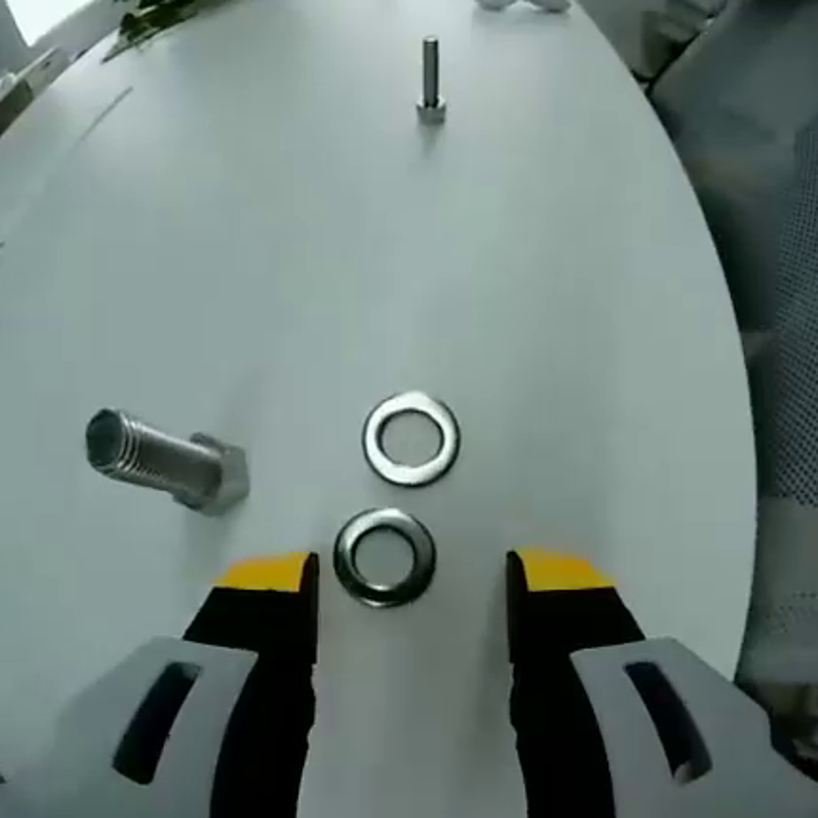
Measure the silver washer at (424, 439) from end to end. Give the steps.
Real span: about 3.6 cm
Edge pixels: (364, 439), (459, 439)
Span in pixels = 459 - 364 = 95 px
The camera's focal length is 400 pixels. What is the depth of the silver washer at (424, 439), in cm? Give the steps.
Depth = focal length * real span / span in pixels = 400 * 3.6 / 95 = 15.2 cm
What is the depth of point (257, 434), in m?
0.15
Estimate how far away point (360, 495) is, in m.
0.14
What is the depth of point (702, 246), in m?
0.18
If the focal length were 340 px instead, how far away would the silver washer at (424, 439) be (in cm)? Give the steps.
Depth = focal length * real span / span in pixels = 340 * 3.6 / 95 = 12.9 cm
